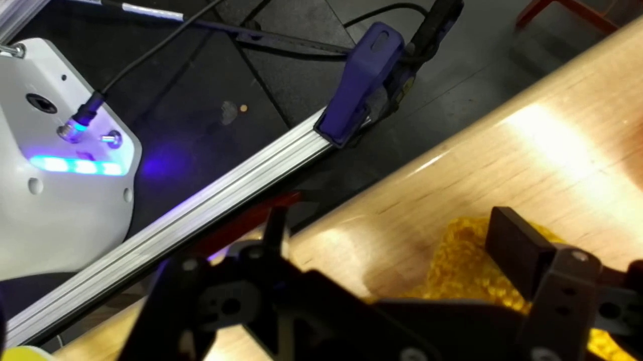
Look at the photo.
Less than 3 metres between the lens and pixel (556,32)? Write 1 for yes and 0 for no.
1

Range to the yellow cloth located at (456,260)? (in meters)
About 0.166 metres.

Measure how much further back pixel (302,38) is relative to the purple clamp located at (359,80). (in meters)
About 0.069 metres.

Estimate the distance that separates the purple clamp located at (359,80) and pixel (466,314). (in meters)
About 0.159 metres.

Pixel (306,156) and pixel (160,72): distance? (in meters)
About 0.158 metres.

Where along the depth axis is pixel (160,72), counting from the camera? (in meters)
About 0.320 metres.

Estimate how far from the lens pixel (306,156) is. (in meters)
About 0.271 metres.

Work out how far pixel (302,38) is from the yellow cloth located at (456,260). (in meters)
About 0.207 metres.

